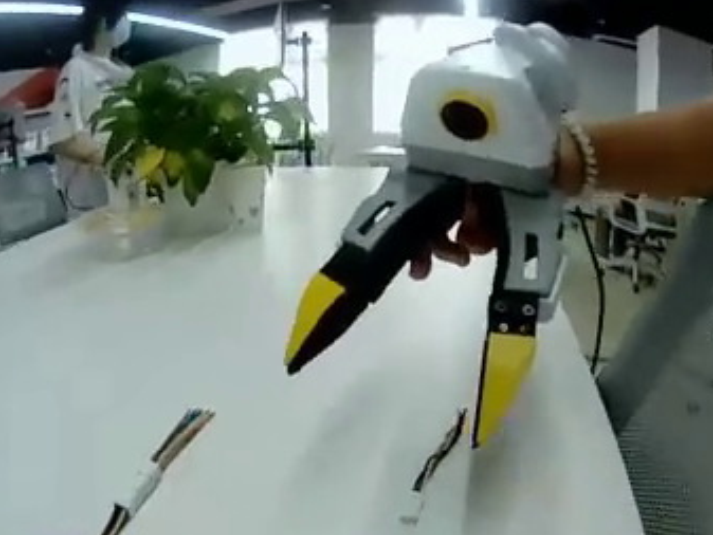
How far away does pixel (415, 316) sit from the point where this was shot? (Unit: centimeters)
40.8 centimeters
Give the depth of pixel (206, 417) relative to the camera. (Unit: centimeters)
26.0 centimeters
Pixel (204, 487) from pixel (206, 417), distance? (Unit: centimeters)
6.3 centimeters
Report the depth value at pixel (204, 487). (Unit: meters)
0.203 meters
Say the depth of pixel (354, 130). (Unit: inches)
201.8 inches
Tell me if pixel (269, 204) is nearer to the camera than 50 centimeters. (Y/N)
N
